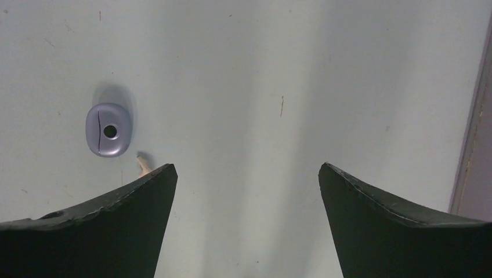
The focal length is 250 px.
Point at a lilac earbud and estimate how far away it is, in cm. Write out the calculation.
Position in the image: (108, 121)
Endpoints: (109, 103), (109, 157)
Span in pixels = 157 − 103 = 54 px
Actual span ≈ 6.1 cm
Distance = focal length × actual span / span in pixels = 250 × 6.1 / 54 = 28.2 cm
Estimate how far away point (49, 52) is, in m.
0.292
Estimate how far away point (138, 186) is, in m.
0.104
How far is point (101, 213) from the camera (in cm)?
7.6
